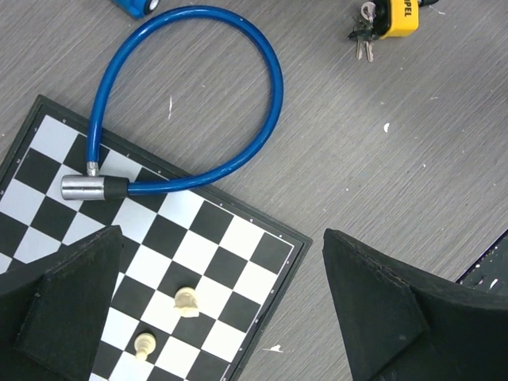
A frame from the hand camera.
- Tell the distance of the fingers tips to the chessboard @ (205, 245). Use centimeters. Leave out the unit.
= 21.2
